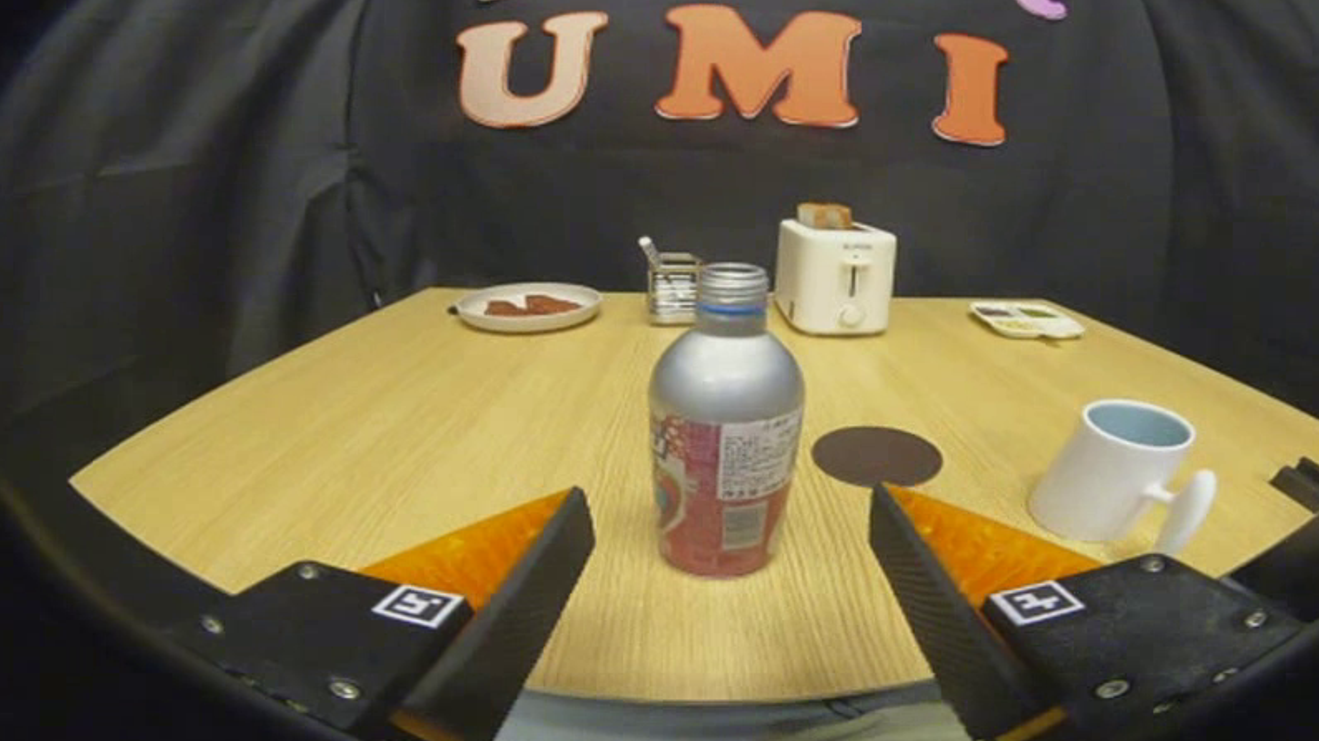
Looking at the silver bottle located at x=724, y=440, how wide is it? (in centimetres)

From the image, the width of the silver bottle located at x=724, y=440 is estimated at 6 centimetres.

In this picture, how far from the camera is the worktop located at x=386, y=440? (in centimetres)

The range from the camera to the worktop located at x=386, y=440 is 33 centimetres.

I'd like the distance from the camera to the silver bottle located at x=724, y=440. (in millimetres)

Measured from the camera, the silver bottle located at x=724, y=440 is 203 millimetres away.

